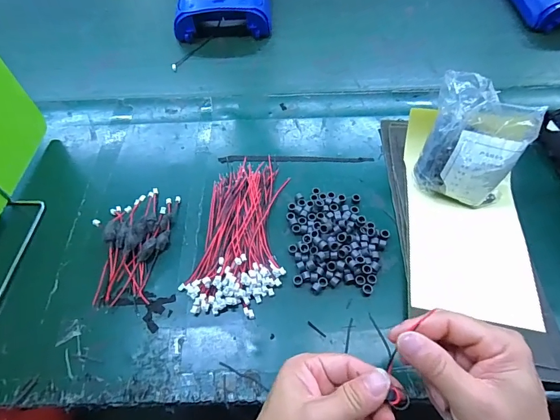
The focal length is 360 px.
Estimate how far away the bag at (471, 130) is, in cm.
39.8
